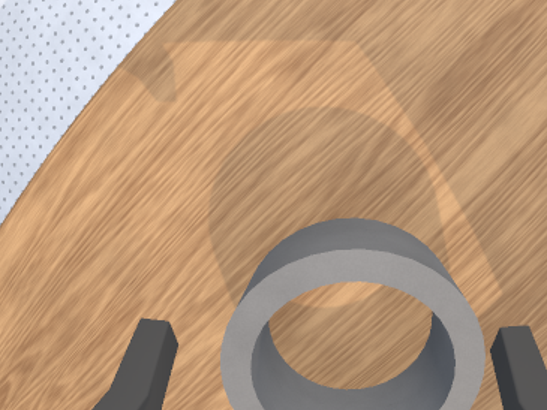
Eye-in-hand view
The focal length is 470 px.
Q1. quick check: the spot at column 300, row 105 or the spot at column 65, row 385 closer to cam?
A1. The spot at column 300, row 105.

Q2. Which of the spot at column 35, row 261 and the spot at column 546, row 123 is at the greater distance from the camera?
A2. The spot at column 35, row 261.

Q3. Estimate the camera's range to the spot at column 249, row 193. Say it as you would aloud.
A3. Twenty-one centimetres.

